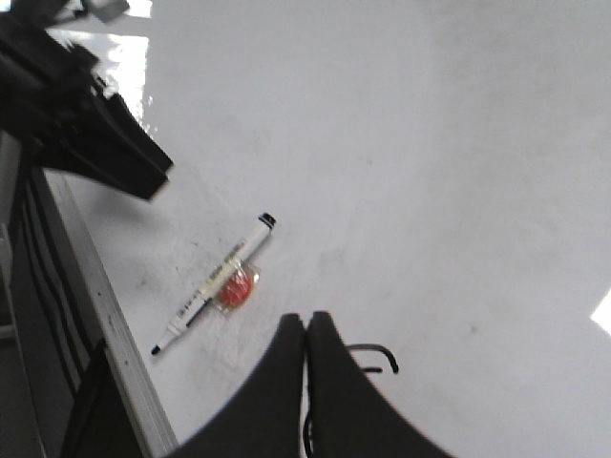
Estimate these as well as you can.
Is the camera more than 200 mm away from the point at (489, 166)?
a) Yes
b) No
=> a
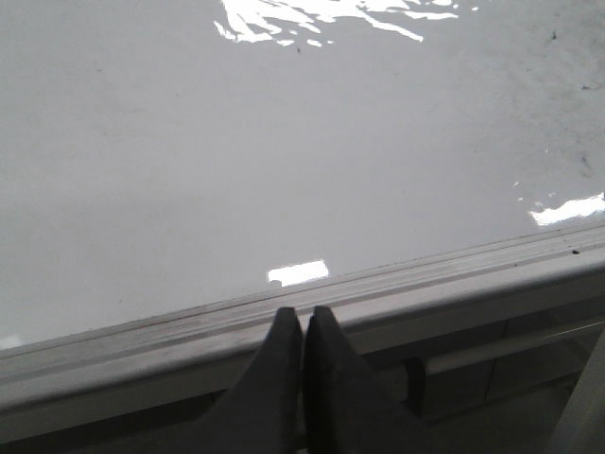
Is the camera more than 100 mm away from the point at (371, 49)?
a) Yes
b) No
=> a
